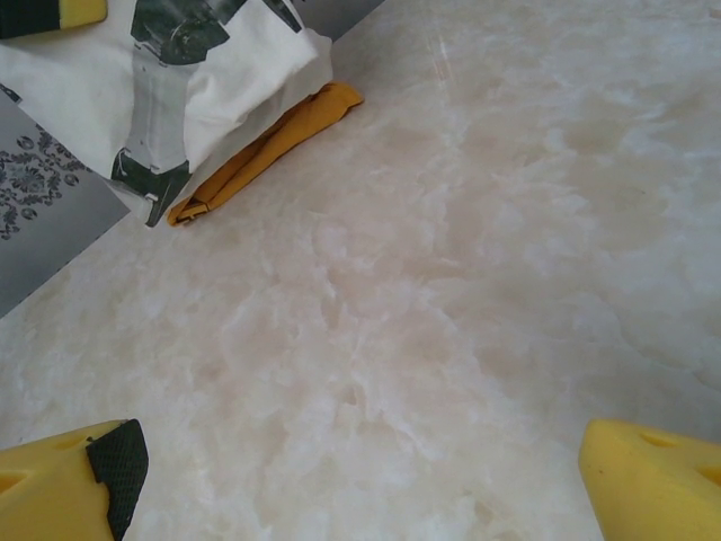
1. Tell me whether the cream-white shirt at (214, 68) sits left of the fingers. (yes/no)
Yes
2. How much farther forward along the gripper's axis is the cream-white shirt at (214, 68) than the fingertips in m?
Around 0.299 m
